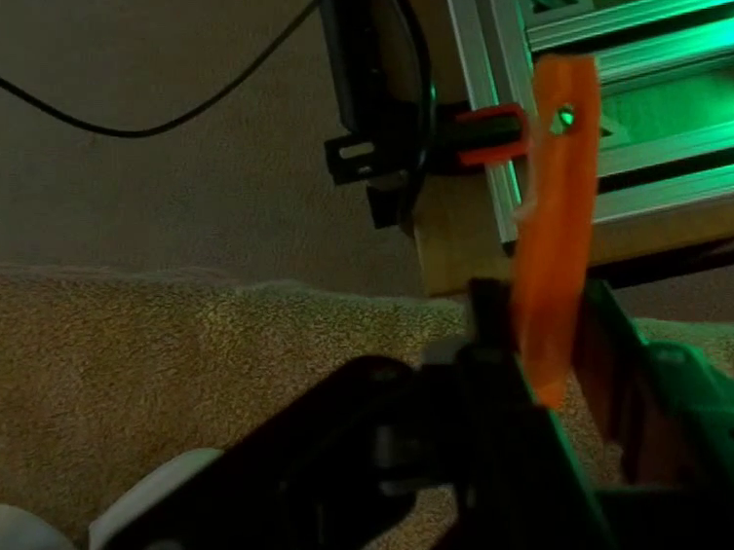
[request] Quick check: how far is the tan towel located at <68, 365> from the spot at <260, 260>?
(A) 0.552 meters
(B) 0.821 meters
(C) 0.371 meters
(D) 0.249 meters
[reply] (B) 0.821 meters
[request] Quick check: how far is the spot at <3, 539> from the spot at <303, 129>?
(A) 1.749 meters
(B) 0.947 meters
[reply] (B) 0.947 meters
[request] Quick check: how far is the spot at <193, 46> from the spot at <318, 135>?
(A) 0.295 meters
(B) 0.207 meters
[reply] (A) 0.295 meters
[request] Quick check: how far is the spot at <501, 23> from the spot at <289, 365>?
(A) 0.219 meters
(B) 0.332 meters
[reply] (A) 0.219 meters
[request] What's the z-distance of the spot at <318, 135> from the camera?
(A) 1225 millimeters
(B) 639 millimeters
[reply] (A) 1225 millimeters
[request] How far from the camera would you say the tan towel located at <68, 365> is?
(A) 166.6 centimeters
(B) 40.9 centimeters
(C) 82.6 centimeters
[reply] (B) 40.9 centimeters
